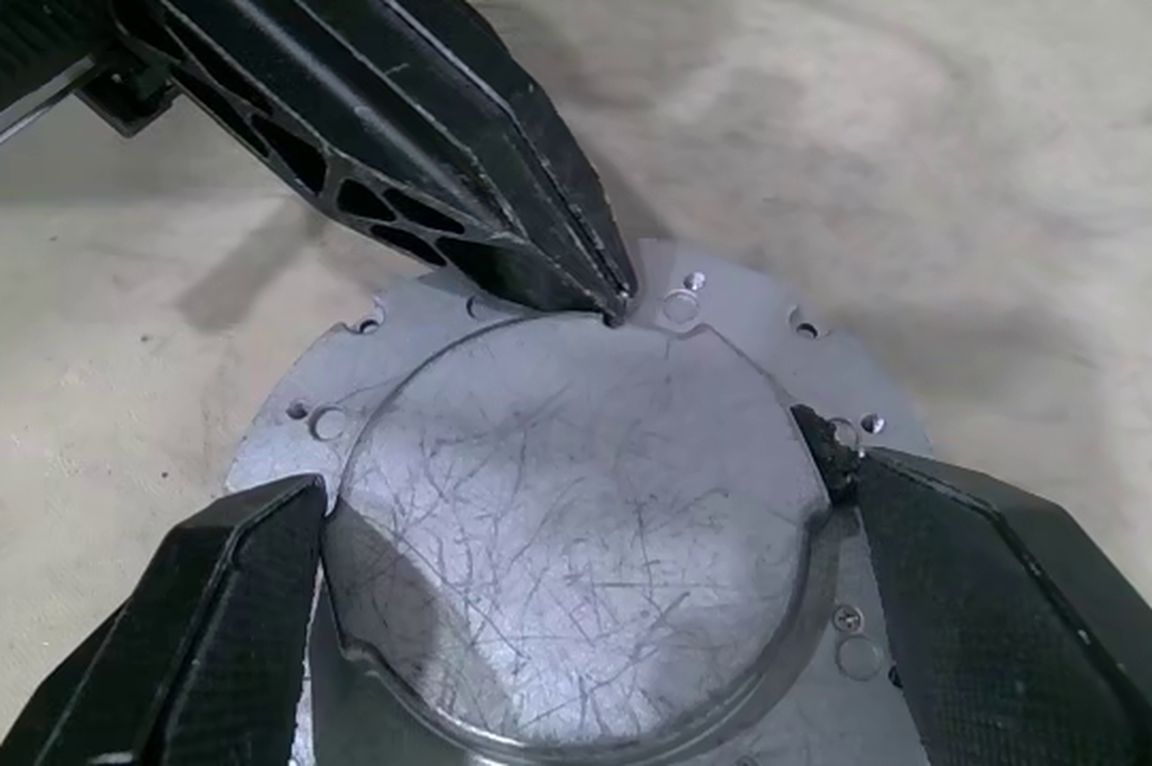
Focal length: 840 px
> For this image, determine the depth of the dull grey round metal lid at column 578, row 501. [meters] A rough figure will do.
0.10 m.
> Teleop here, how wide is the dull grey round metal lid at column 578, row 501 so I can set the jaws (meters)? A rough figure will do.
0.06 m.
